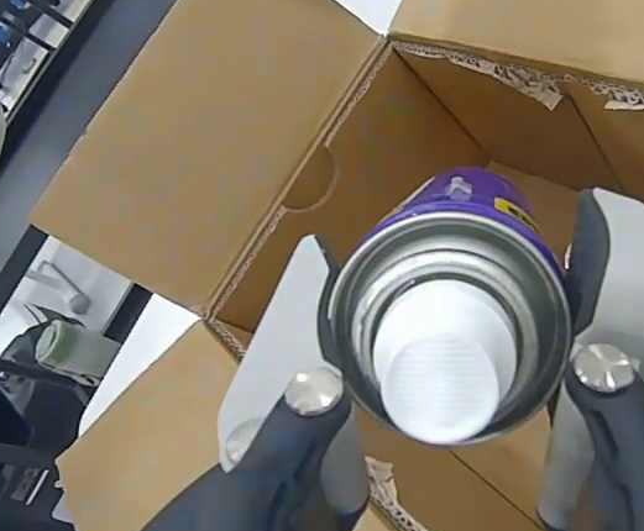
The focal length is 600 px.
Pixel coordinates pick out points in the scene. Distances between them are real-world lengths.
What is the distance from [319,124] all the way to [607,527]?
0.37 meters

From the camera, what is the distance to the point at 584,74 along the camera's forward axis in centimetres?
28.0

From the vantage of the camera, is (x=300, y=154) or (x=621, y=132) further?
(x=300, y=154)

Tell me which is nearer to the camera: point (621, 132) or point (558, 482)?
point (558, 482)

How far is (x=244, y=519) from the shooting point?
0.08m

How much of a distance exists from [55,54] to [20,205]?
0.31 meters

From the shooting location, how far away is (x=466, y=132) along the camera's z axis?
47.7cm

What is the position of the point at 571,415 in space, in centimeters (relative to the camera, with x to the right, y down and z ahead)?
(3.6, 2.4, 8.5)

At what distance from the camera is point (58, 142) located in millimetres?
895

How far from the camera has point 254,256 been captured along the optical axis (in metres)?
0.42

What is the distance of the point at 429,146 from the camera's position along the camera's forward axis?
0.46m

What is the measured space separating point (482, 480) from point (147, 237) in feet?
0.87

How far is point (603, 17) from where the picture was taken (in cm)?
27.5

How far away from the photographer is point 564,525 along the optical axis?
0.297 ft

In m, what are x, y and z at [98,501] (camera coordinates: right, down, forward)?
(-0.119, 0.131, 0.367)

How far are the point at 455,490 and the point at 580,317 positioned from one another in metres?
0.26

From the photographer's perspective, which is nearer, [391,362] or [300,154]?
[391,362]
